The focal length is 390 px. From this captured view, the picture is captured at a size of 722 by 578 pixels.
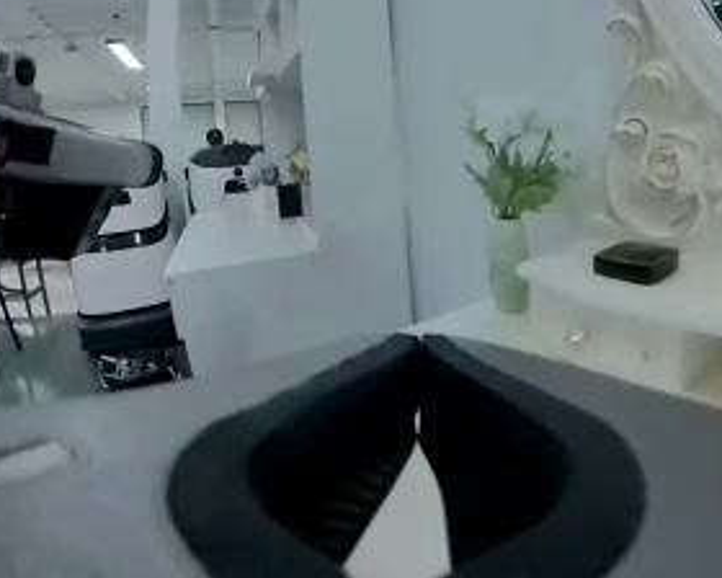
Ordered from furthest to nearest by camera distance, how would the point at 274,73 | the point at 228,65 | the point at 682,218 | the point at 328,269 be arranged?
1. the point at 228,65
2. the point at 274,73
3. the point at 328,269
4. the point at 682,218

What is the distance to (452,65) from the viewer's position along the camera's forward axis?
2.257 feet

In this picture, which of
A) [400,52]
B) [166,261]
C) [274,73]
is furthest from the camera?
[166,261]

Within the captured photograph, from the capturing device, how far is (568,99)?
46.3 cm

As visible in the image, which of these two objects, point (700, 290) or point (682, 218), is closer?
point (700, 290)

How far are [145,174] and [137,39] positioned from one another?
469.7cm

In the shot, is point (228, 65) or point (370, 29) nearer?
point (370, 29)

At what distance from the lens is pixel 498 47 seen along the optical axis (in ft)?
1.813

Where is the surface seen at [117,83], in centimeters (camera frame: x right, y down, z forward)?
(-305.4, -220.1, 395.6)

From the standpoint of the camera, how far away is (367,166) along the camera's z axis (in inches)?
38.96

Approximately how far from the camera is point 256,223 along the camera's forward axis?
1.444 meters

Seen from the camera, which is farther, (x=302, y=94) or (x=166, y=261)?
(x=166, y=261)

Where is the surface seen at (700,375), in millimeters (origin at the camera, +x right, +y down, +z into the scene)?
(297, 104, 295)

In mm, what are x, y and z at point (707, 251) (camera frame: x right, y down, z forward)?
(348, -10, 314)

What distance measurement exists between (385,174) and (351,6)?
467 millimetres

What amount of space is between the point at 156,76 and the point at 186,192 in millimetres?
948

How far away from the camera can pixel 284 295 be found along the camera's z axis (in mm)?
1030

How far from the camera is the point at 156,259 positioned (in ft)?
7.239

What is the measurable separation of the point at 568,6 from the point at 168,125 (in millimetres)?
2945

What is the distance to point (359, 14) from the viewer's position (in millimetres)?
848

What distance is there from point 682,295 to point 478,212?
50.5 cm

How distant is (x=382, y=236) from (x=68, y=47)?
4.762 metres

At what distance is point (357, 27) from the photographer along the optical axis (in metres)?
0.858
